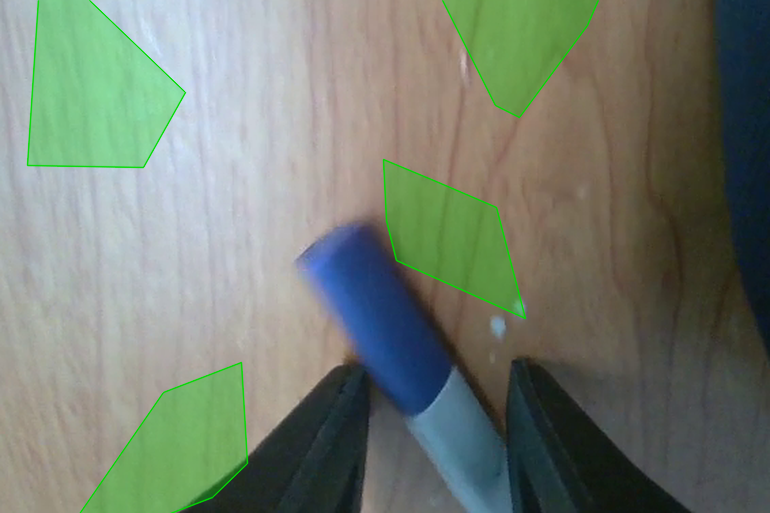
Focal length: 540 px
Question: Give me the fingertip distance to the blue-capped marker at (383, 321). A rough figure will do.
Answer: 2 cm

